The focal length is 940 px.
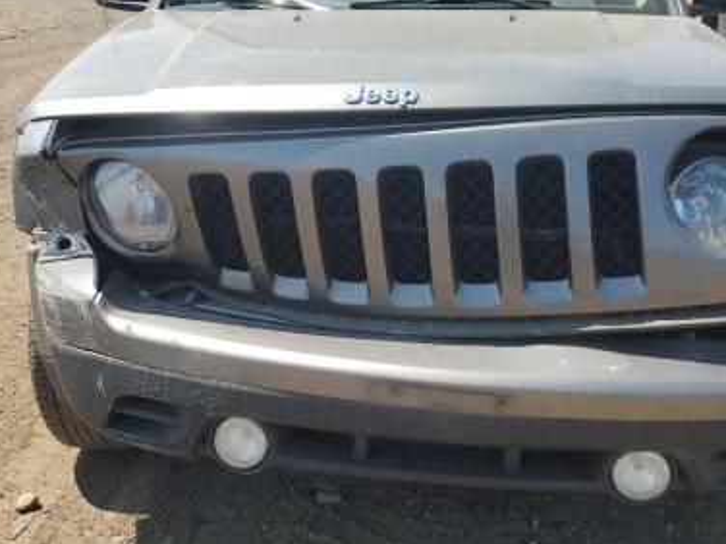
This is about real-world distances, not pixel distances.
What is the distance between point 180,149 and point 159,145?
0.19ft

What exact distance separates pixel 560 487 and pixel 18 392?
86.6 inches

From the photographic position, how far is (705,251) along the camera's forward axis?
2079mm

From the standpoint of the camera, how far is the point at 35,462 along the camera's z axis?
314 centimetres

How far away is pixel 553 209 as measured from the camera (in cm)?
214

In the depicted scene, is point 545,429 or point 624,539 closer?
point 545,429

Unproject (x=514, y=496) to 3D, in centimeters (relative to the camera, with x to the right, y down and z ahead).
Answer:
(46, 68, 292)

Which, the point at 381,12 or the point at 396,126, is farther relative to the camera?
the point at 381,12

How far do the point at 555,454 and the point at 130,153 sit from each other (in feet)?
3.96

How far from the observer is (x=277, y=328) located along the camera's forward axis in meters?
2.19

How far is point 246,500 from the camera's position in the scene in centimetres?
293

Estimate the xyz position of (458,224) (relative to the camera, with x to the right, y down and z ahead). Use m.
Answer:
(0.22, -0.11, 2.16)

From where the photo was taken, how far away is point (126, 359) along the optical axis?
86.7 inches

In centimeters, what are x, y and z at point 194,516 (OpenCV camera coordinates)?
(-49, 71, 286)

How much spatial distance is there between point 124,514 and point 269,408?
100 cm

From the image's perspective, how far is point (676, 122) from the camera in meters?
2.09

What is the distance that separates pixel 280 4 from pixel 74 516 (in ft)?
5.71

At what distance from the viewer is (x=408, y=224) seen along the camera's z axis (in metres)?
2.18

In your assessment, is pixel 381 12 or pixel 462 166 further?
pixel 381 12

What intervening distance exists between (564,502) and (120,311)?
148 centimetres

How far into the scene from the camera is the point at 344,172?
7.01 ft
